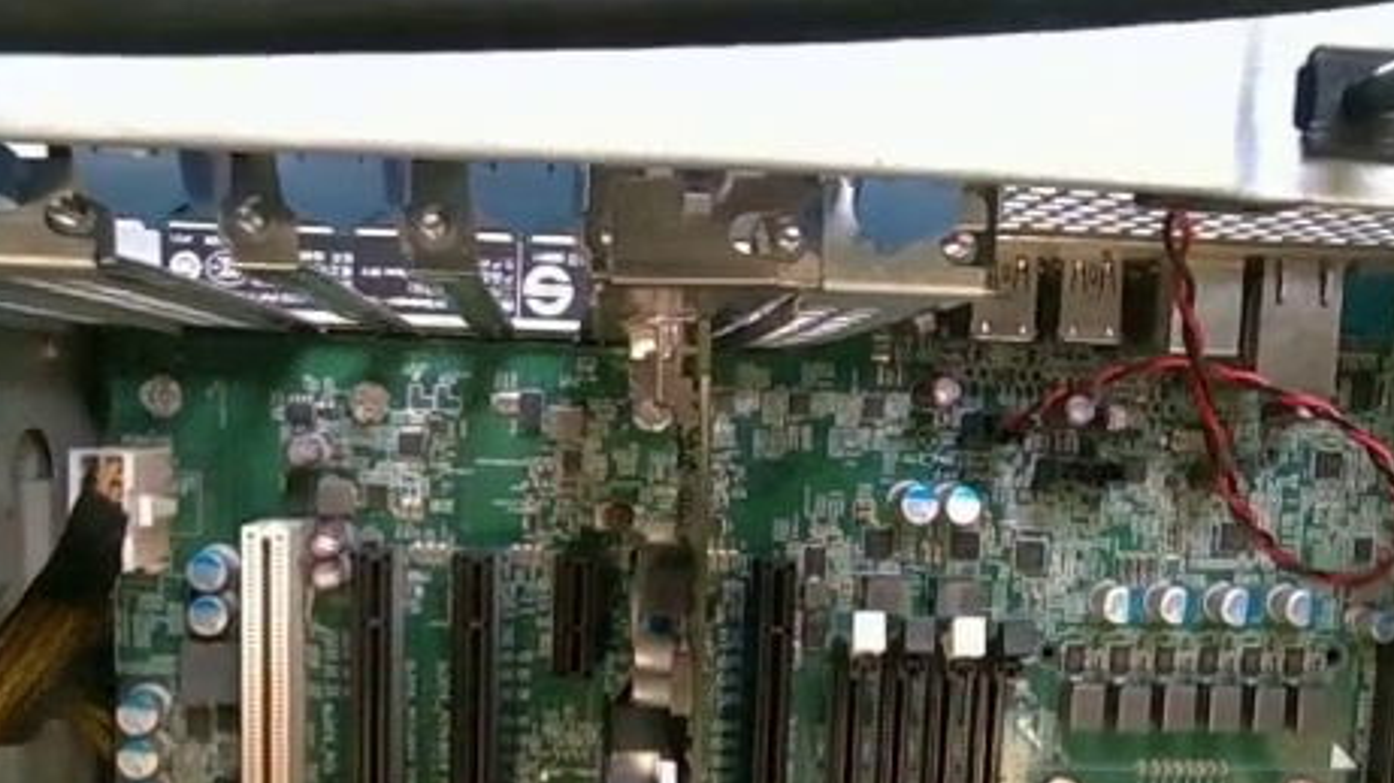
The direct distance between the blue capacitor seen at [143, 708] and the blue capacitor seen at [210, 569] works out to 0.031m.
